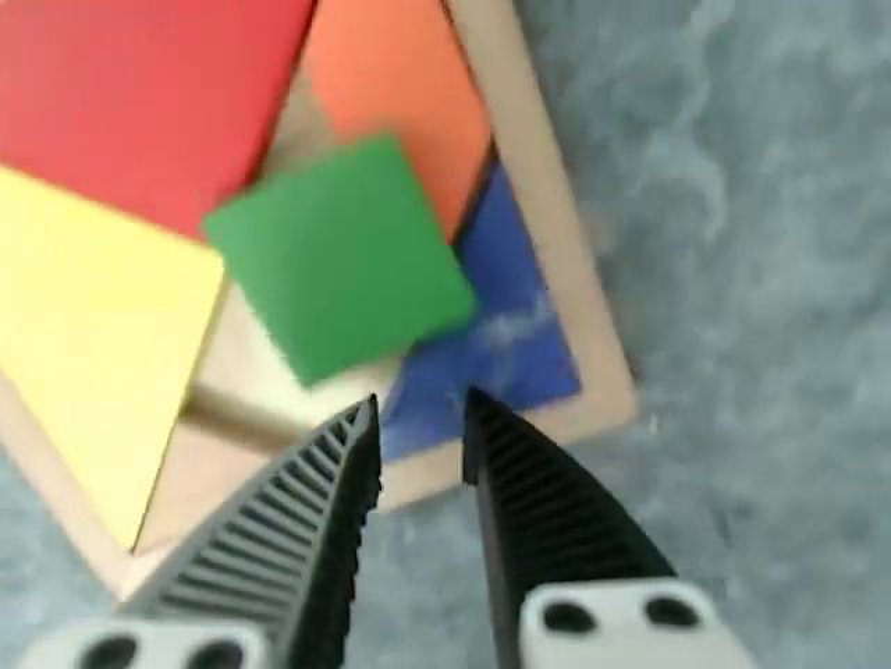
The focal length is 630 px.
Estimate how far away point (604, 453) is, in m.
0.14
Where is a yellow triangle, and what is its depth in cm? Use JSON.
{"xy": [84, 349], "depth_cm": 11.9}
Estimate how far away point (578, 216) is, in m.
0.12
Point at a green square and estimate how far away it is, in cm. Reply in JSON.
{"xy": [334, 258], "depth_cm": 10.7}
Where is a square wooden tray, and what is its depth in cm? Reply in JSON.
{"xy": [546, 188], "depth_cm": 11.4}
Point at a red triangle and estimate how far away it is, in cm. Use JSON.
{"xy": [139, 98], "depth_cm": 10.5}
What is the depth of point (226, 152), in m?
0.11
